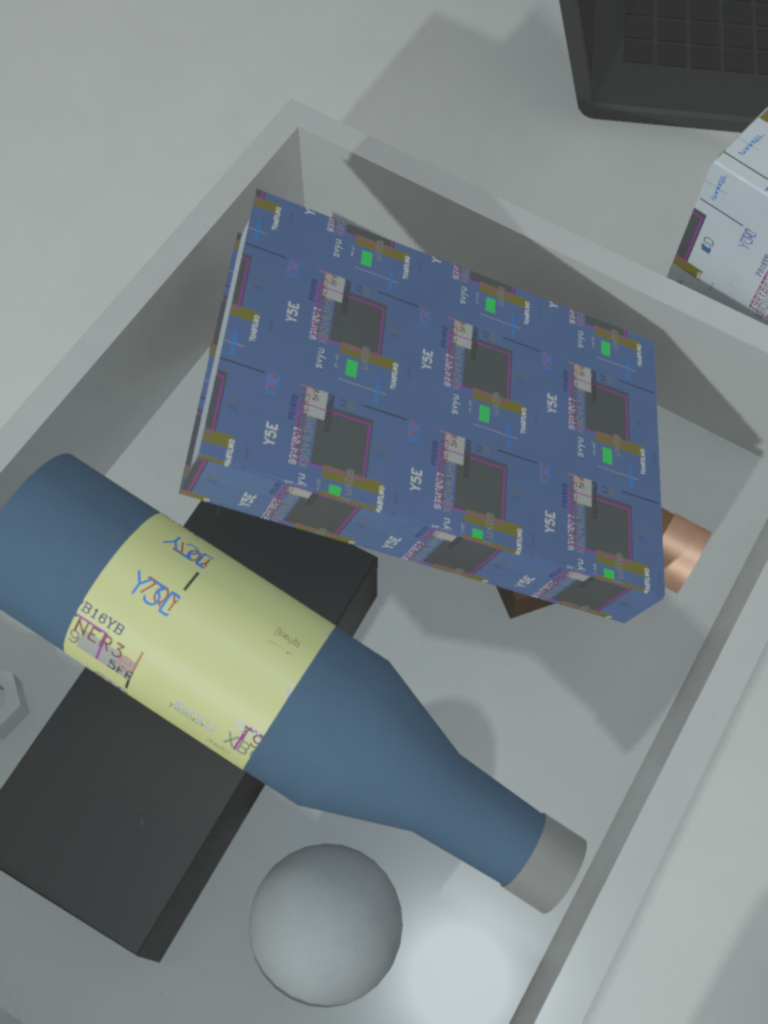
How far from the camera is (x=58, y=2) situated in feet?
2.13

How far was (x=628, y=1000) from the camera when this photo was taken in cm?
42.4

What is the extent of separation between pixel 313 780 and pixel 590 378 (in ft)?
0.66

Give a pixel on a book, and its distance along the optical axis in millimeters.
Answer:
[430, 416], 407 millimeters

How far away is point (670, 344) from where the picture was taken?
1.616 feet

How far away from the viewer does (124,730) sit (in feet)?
1.37

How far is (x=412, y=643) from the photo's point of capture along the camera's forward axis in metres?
0.48

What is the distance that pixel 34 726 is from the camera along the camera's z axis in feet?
1.52

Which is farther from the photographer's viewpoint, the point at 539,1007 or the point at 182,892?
the point at 182,892

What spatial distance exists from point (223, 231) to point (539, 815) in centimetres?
29.0

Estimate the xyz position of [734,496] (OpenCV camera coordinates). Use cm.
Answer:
(16.4, -0.7, 51.4)

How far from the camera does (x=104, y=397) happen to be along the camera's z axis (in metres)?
0.48

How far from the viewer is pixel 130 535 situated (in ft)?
1.23

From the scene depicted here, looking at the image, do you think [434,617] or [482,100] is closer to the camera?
[434,617]

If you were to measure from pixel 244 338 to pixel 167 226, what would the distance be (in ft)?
0.73

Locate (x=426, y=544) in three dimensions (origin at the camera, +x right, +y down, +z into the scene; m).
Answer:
(0.015, 0.012, 0.396)

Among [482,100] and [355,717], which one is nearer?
[355,717]

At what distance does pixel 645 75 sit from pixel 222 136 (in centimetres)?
23.9
